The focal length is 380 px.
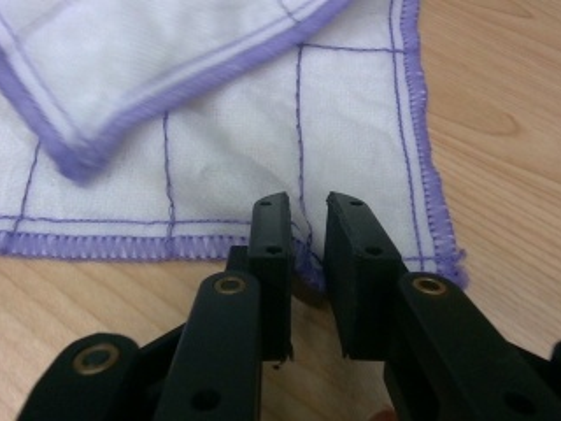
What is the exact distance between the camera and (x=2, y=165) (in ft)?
0.33

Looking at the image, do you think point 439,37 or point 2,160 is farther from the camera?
point 439,37

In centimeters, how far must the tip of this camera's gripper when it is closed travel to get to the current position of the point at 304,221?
1.3

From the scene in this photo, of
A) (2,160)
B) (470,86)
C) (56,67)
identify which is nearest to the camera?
(2,160)

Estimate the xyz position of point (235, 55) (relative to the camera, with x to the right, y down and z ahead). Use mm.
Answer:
(-15, -53, 130)

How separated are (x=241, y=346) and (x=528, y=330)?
0.310 feet

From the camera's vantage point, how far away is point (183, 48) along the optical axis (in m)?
0.13

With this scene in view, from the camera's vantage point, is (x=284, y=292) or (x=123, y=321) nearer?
(x=284, y=292)

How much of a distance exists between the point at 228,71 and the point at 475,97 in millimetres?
93

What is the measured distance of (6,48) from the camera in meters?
0.13

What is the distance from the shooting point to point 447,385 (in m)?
0.05

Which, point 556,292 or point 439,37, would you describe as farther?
point 439,37

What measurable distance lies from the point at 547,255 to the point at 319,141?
79mm

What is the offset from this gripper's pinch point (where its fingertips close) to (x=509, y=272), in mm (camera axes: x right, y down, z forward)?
(63, 12, 4)

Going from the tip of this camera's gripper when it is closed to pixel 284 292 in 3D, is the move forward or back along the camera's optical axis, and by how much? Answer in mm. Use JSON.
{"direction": "back", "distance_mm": 40}

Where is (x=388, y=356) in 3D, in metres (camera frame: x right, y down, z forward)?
(0.021, 0.029, 0.076)

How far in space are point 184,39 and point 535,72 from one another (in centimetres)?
13.6

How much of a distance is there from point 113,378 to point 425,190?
0.09 metres

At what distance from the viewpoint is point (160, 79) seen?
12.1 cm

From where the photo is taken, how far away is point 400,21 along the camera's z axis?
15.7 centimetres

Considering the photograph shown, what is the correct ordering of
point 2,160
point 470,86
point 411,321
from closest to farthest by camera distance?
point 411,321, point 2,160, point 470,86

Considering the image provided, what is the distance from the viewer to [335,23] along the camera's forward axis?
0.499 feet

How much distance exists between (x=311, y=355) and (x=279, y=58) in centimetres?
9.9

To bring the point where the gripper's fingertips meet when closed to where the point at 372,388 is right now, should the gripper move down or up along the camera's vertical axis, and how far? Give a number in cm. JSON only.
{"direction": "down", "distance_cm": 4.0}

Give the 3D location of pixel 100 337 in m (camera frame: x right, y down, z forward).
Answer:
(-0.029, 0.020, 0.060)

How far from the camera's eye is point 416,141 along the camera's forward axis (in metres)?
0.12

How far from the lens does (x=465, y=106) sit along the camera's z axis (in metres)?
0.14
